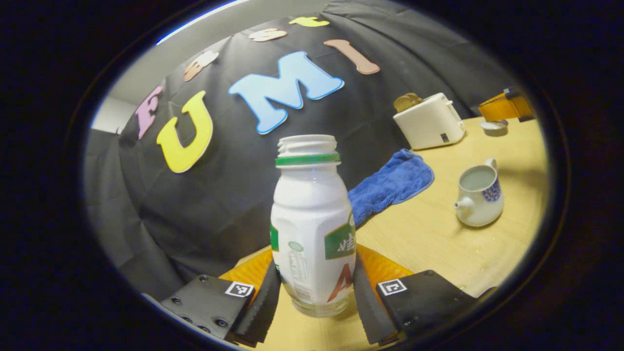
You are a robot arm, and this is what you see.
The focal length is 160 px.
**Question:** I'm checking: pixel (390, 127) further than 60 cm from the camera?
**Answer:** Nope

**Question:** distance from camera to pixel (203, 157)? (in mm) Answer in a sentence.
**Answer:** The distance from the camera to pixel (203, 157) is 396 mm.

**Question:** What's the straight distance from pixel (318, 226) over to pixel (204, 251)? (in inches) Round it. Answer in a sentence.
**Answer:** From pixel (318, 226) to pixel (204, 251) it is 23 in.

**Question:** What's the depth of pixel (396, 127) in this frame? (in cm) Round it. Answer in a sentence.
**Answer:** The range from the camera to pixel (396, 127) is 43 cm.

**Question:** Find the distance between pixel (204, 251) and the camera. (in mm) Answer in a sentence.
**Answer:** The depth of pixel (204, 251) is 408 mm.

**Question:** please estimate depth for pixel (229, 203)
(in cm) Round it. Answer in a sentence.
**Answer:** Along the camera's viewing axis, pixel (229, 203) is 41 cm out.

